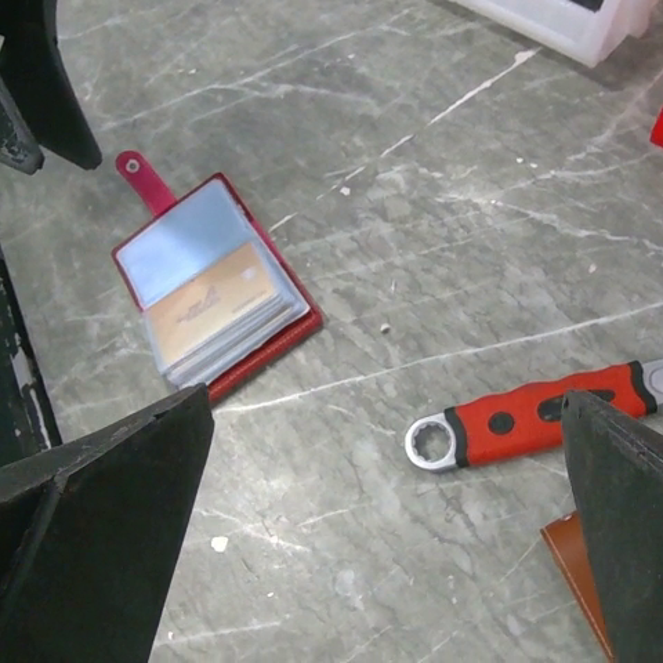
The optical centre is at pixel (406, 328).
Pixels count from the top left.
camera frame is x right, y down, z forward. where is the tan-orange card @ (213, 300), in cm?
[-12.6, -1.8, 39.2]
